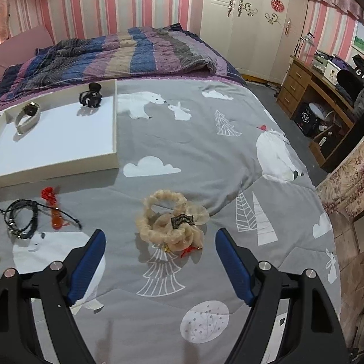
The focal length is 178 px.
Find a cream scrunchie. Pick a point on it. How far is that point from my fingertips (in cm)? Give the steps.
Where the fingertips would meet: pixel (160, 231), depth ≈ 12.9 cm
Cream scrunchie: pixel (173, 220), depth ≈ 20.0 cm
Forward = object depth - fingertip depth = 20.0 - 12.9 = 7.1 cm
Right of the fingertips ≈ 1.5 cm
Down from the fingertips ≈ 0.8 cm
Straight-line distance = √(forward² + right² + down²) = √(7.1² + 1.5² + 0.8²) = 7.3 cm
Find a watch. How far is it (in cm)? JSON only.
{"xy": [28, 115], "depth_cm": 32.4}
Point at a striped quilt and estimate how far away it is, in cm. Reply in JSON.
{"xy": [130, 50], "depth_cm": 114.3}
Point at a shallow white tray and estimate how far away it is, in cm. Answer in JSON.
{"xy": [44, 168], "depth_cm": 21.9}
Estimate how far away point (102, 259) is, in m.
0.188
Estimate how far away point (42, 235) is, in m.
0.196
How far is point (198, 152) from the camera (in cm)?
27.6
